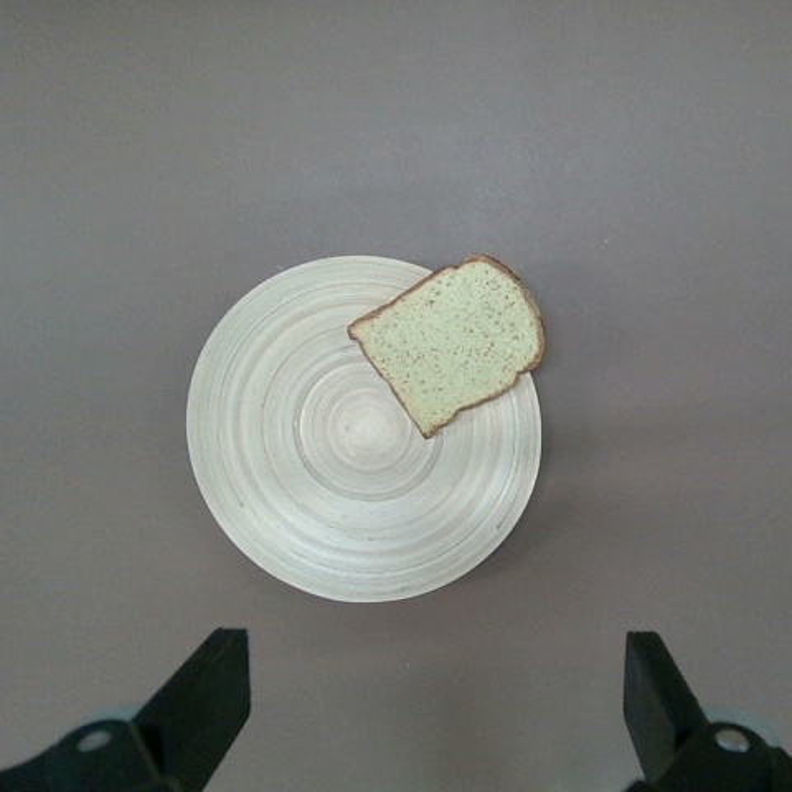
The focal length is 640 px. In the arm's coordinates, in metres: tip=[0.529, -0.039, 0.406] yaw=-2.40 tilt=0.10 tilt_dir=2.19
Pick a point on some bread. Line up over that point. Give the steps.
Bread: pixel (459, 337)
Where the gripper would land: (473, 394)
Offset right in the image ≈ -0.011 m
Offset up in the image ≈ 0.048 m
Image right, in the arm's axes = (cos(yaw), sin(yaw)) = (cos(-2.40), sin(-2.40)) = (-0.737, -0.675)
Image up, in the arm's axes = (-sin(yaw), cos(yaw)) = (0.675, -0.737)
Move = offset right × image right + offset up × image up = -0.011 × (-0.737, -0.675) + 0.048 × (0.675, -0.737) = (0.041, -0.028) m
New position = tip + move = (0.529, -0.039) + (0.041, -0.028) = (0.570, -0.067) m
Distance to move = √(0.041² + (-0.028)²) = 0.050 m
Lined up before moving (within 0.02 m)? 0.050 ≥ 0.02, so no
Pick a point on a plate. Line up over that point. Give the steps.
Plate: pixel (319, 477)
Where the gripper would land: (473, 394)
Offset right in the image ≈ -0.141 m
Offset up in the image ≈ -0.080 m
Image right, in the arm's axes = (cos(yaw), sin(yaw)) = (cos(-2.40), sin(-2.40)) = (-0.737, -0.675)
Image up, in the arm's axes = (-sin(yaw), cos(yaw)) = (0.675, -0.737)
Move = offset right × image right + offset up × image up = -0.141 × (-0.737, -0.675) + (-0.080) × (0.675, -0.737) = (0.050, 0.154) m
New position = tip + move = (0.529, -0.039) + (0.050, 0.154) = (0.579, 0.115) m
Distance to move = √(0.050² + 0.154²) = 0.162 m
Lined up before moving (within 0.02 m)? 0.162 ≥ 0.02, so no
